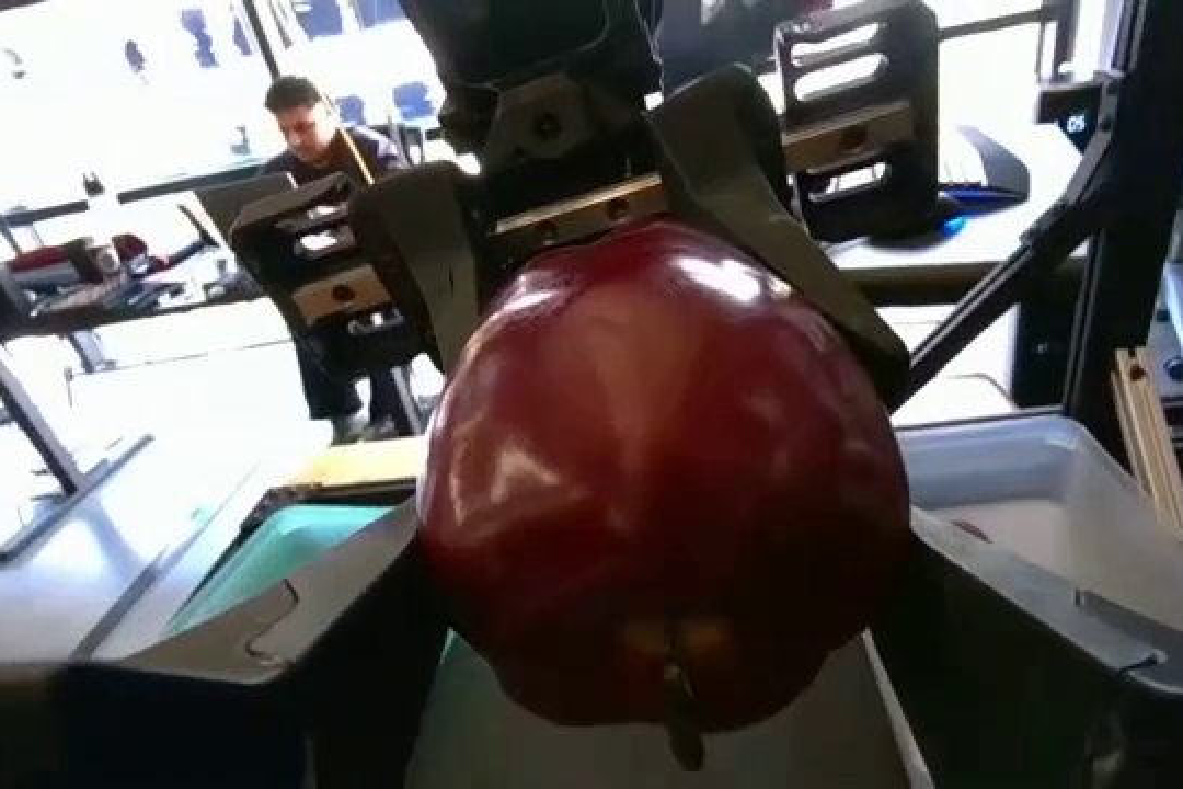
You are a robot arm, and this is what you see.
the dark red apple z distance from camera: 75 mm
the dark red apple width estimate: 60 mm
